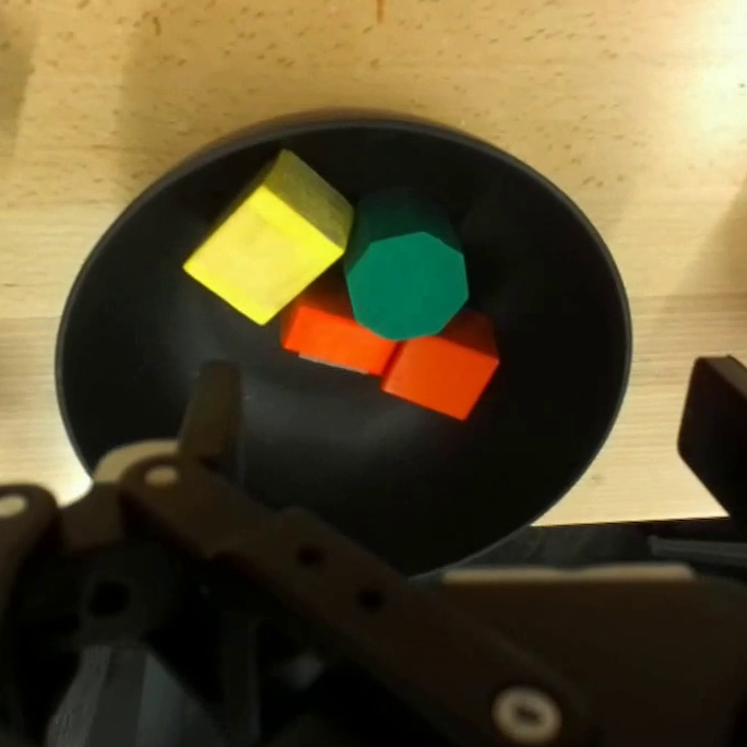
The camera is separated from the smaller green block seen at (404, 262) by 24 cm.
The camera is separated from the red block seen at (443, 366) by 27 cm.
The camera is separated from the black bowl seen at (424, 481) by 30 cm.
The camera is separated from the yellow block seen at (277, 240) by 24 cm.
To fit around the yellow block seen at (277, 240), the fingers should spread 3 cm.
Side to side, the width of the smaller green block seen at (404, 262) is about 4 cm.
